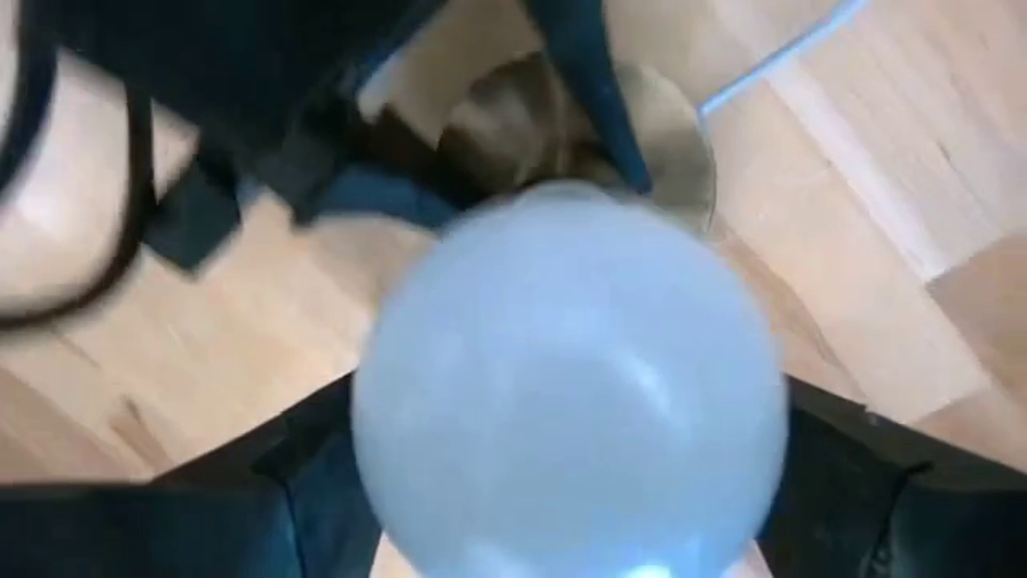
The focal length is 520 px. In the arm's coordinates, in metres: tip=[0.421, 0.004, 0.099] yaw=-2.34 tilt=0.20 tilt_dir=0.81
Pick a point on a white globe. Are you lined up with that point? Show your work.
White globe: pixel (572, 394)
Where the gripper would land: (562, 378)
Offset right in the picture ~ 0.004 m
Offset up in the picture ~ 0.022 m (as if seen from straight overhead; perspective puts the point's pixel below the landing spot)
Picture right, in the arm's axes = (cos(yaw), sin(yaw)) = (cos(-2.34), sin(-2.34)) = (-0.696, -0.718)
Picture up, in the arm's axes = (-sin(yaw), cos(yaw)) = (0.718, -0.696)
Move = offset right * picture right + offset up * picture up = 0.004 * (-0.696, -0.718) + 0.022 * (0.718, -0.696) = (0.013, -0.018) m
New position = tip + move = (0.421, 0.004) + (0.013, -0.018) = (0.434, -0.014) m
Length of the move = sqrt(0.013**2 + (-0.018)**2) = 0.022 m
Lined up (within 0.02 m)? 0.022 >= 0.02, so no
